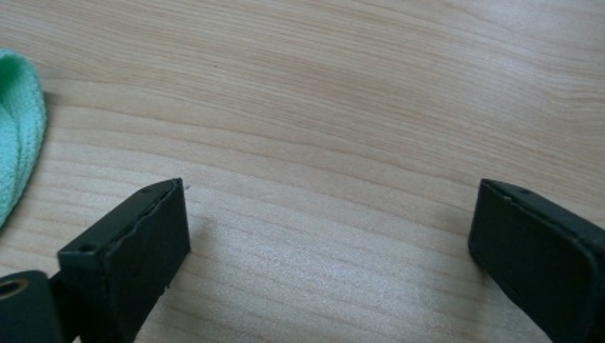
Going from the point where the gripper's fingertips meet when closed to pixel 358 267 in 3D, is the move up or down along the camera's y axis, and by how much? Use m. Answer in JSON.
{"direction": "down", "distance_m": 0.023}

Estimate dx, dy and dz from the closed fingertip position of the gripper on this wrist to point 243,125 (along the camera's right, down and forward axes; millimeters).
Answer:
(-31, -24, 6)

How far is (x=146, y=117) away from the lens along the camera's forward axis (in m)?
0.120

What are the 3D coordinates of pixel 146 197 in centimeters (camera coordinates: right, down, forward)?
(-3.6, 0.6, 7.2)

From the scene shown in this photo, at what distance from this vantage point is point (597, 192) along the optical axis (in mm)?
105

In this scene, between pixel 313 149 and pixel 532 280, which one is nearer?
pixel 532 280

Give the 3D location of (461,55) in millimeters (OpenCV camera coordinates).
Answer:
(70, -51, 135)

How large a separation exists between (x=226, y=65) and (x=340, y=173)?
6.9 centimetres

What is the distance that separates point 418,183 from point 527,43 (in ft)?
0.302

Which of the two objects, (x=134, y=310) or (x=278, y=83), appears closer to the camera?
(x=134, y=310)

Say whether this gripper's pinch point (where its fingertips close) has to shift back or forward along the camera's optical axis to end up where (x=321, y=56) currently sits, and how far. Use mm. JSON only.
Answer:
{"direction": "forward", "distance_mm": 22}

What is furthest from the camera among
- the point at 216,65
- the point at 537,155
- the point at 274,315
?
the point at 216,65

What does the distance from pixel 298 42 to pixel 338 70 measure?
2.4 cm

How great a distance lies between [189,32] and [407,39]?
100 millimetres

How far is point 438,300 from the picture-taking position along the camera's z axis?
89mm

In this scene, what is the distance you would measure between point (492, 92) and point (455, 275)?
0.078 metres

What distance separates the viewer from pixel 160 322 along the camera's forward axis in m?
0.087

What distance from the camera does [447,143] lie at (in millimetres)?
114

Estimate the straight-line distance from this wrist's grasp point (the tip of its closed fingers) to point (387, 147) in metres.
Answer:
0.027

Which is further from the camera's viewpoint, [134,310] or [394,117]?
[394,117]

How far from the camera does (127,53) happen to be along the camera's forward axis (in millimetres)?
136

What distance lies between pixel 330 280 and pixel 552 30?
15.3 centimetres

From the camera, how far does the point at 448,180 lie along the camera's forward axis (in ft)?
0.351

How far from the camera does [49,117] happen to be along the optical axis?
12.0 centimetres

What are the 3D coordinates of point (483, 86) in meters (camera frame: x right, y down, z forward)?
(0.074, -0.035, 0.127)

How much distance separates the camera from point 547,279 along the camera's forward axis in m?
0.061

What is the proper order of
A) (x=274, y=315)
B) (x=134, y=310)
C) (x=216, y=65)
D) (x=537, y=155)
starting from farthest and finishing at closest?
(x=216, y=65), (x=537, y=155), (x=274, y=315), (x=134, y=310)
